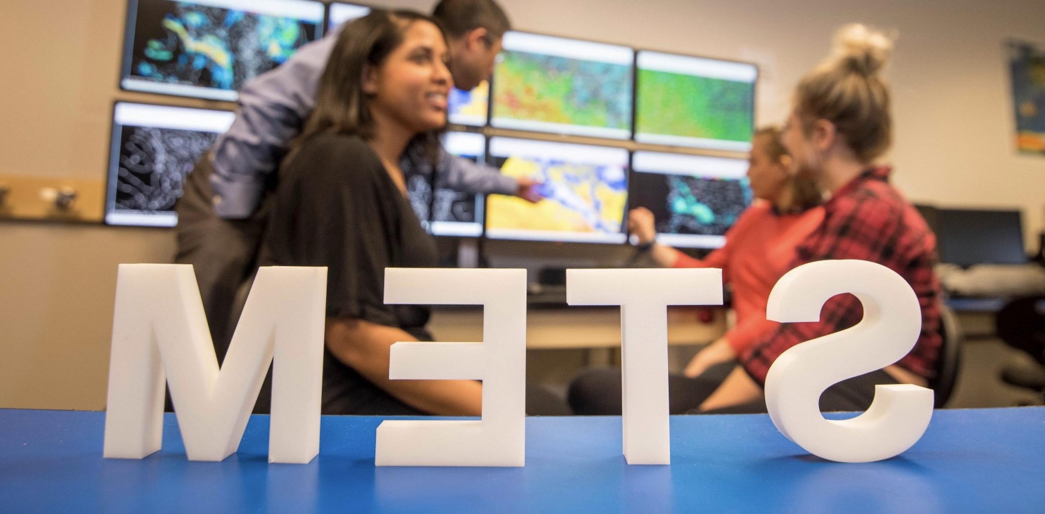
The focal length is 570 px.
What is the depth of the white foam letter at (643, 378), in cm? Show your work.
Edge pixels: (643, 268), (643, 465)
True size ~ 21.0 cm
Apparent size = 465 - 268 = 197 px
Depth = focal length * true size / apparent size = 570 * 21.0 / 197 = 60.8 cm
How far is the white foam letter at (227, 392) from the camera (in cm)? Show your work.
Edge pixels: (109, 363), (323, 363)
True size ~ 21.9 cm
Apparent size = 323 - 109 = 214 px
Depth = focal length * true size / apparent size = 570 * 21.9 / 214 = 58.3 cm
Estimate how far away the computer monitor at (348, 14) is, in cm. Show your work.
Edge pixels: (327, 28), (370, 8)
True size ~ 19.6 cm
Apparent size = sqrt((370 - 327)**2 + (28 - 8)**2) = 47 px
Depth = focal length * true size / apparent size = 570 * 19.6 / 47 = 237.7 cm
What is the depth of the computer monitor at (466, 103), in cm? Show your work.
Edge pixels: (483, 81), (483, 126)
True size ~ 20.4 cm
Apparent size = 126 - 81 = 45 px
Depth = focal length * true size / apparent size = 570 * 20.4 / 45 = 258.4 cm
